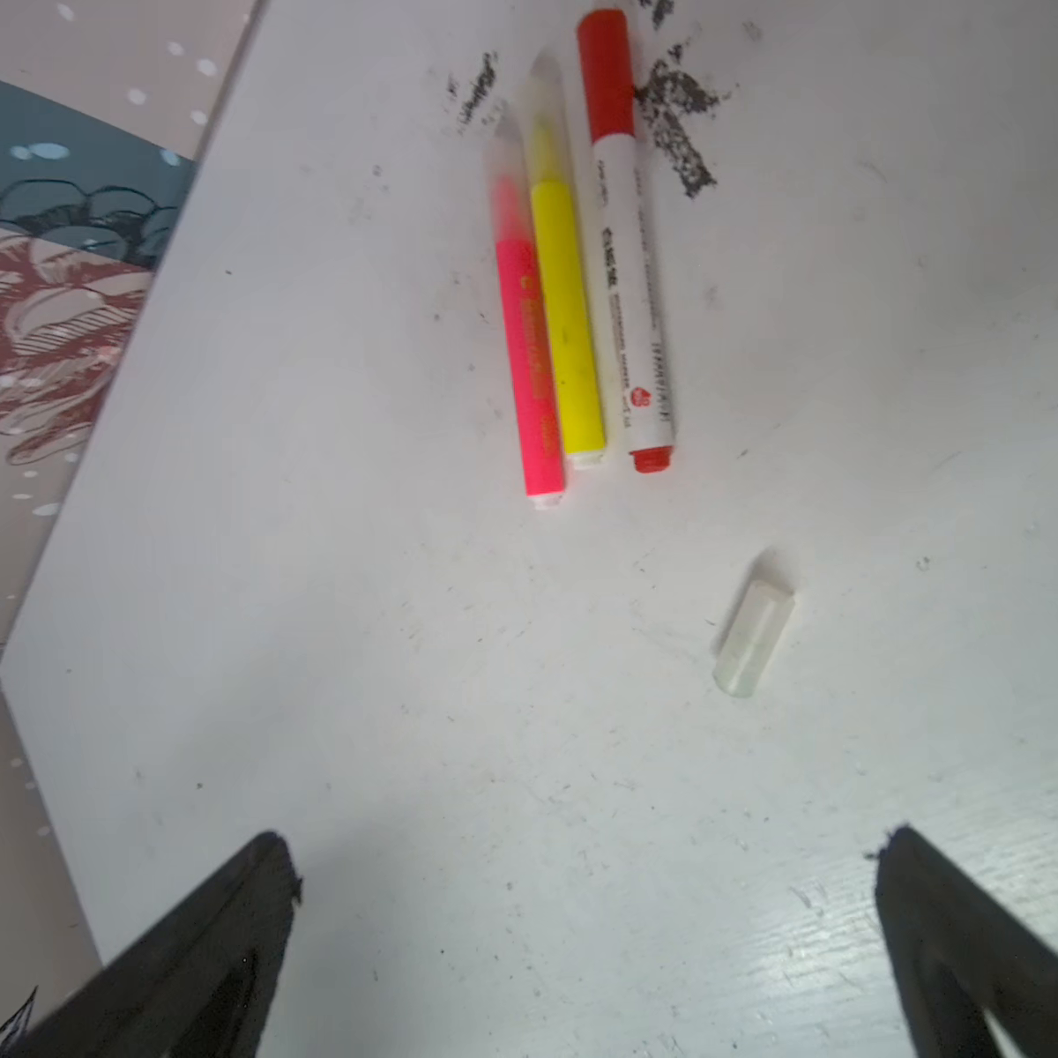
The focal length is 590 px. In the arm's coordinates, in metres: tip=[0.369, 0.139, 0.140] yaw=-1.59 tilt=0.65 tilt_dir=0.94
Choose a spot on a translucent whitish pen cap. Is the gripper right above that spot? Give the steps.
Translucent whitish pen cap: pixel (503, 156)
Spot straight below the gripper: (785, 645)
Error right in the image ≈ -0.115 m
Error up in the image ≈ 0.172 m
Image right, in the arm's axes = (cos(yaw), sin(yaw)) = (cos(-1.59), sin(-1.59)) = (-0.019, -1.000)
Image up, in the arm's axes = (-sin(yaw), cos(yaw)) = (1.000, -0.019)
Move = error right · image right + error up · image up = -0.115 · (-0.019, -1.000) + 0.172 · (1.000, -0.019) = (0.174, 0.112) m
New position = tip + move = (0.369, 0.139) + (0.174, 0.112) = (0.543, 0.251) m
Length of the move = √(0.174² + 0.112²) = 0.207 m
Lined up (within 0.02 m)? 0.207 ≥ 0.02, so no
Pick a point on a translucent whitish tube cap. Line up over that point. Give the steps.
Translucent whitish tube cap: pixel (768, 604)
Spot straight below the gripper: (785, 645)
Error right in the image ≈ -0.003 m
Error up in the image ≈ 0.016 m
Image right, in the arm's axes = (cos(yaw), sin(yaw)) = (cos(-1.59), sin(-1.59)) = (-0.019, -1.000)
Image up, in the arm's axes = (-sin(yaw), cos(yaw)) = (1.000, -0.019)
Move = error right · image right + error up · image up = -0.003 · (-0.019, -1.000) + 0.016 · (1.000, -0.019) = (0.016, 0.003) m
New position = tip + move = (0.369, 0.139) + (0.016, 0.003) = (0.385, 0.142) m
Length of the move = √(0.016² + 0.003²) = 0.016 m
Already lined up (within 0.02 m)? 0.016 < 0.02, so yes
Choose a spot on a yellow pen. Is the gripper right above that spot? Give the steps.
Yellow pen: pixel (545, 97)
Spot straight below the gripper: (785, 645)
Error right in the image ≈ -0.096 m
Error up in the image ≈ 0.187 m
Image right, in the arm's axes = (cos(yaw), sin(yaw)) = (cos(-1.59), sin(-1.59)) = (-0.019, -1.000)
Image up, in the arm's axes = (-sin(yaw), cos(yaw)) = (1.000, -0.019)
Move = error right · image right + error up · image up = -0.096 · (-0.019, -1.000) + 0.187 · (1.000, -0.019) = (0.189, 0.092) m
New position = tip + move = (0.369, 0.139) + (0.189, 0.092) = (0.558, 0.231) m
Length of the move = √(0.189² + 0.092²) = 0.210 m
Lined up (within 0.02 m)? 0.210 ≥ 0.02, so no
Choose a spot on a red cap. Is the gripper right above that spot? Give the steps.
Red cap: pixel (603, 34)
Spot straight below the gripper: (785, 645)
Error right in the image ≈ -0.063 m
Error up in the image ≈ 0.192 m
Image right, in the arm's axes = (cos(yaw), sin(yaw)) = (cos(-1.59), sin(-1.59)) = (-0.019, -1.000)
Image up, in the arm's axes = (-sin(yaw), cos(yaw)) = (1.000, -0.019)
Move = error right · image right + error up · image up = -0.063 · (-0.019, -1.000) + 0.192 · (1.000, -0.019) = (0.193, 0.059) m
New position = tip + move = (0.369, 0.139) + (0.193, 0.059) = (0.562, 0.198) m
Length of the move = √(0.193² + 0.059²) = 0.202 m
Lined up (within 0.02 m)? 0.202 ≥ 0.02, so no
